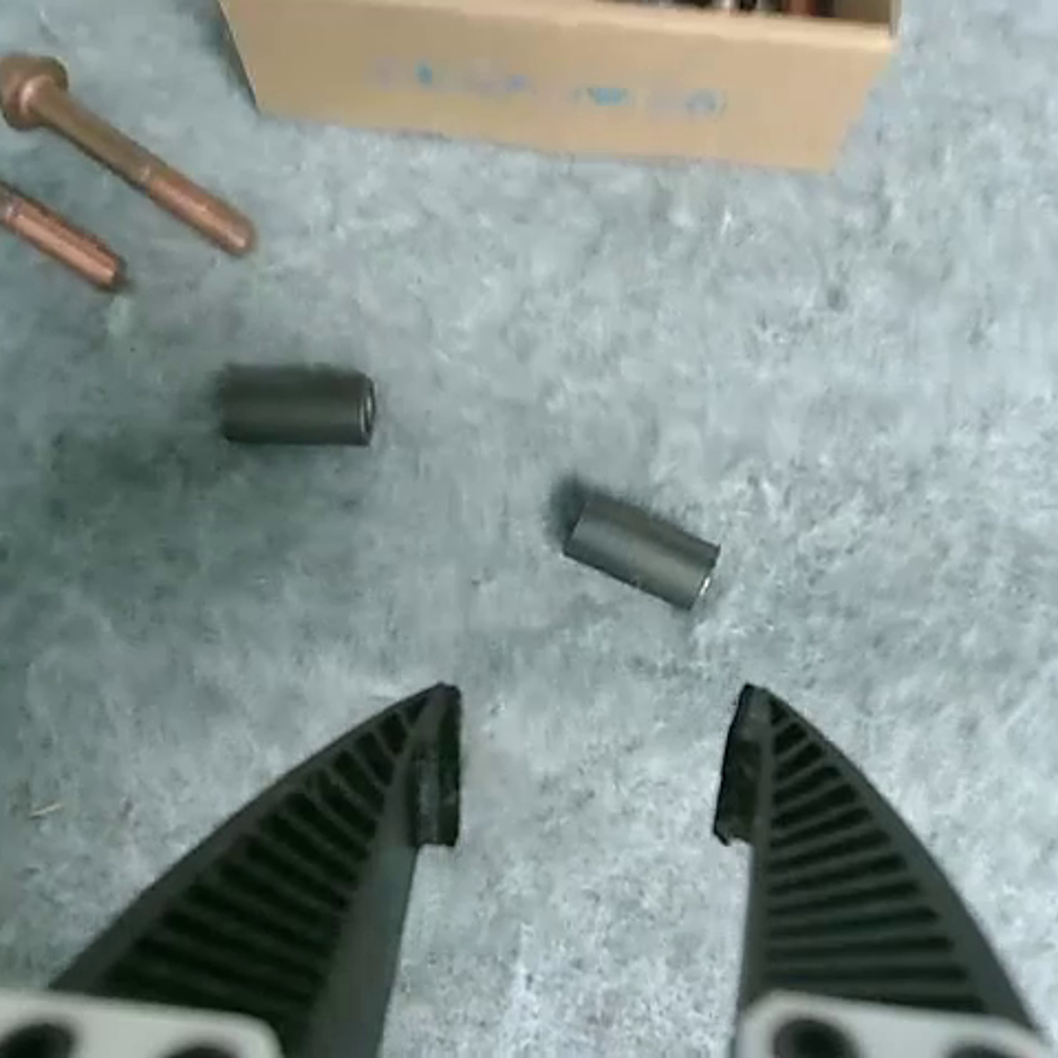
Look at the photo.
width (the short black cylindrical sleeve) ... 1.9 cm.
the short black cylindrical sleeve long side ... 3.7 cm.
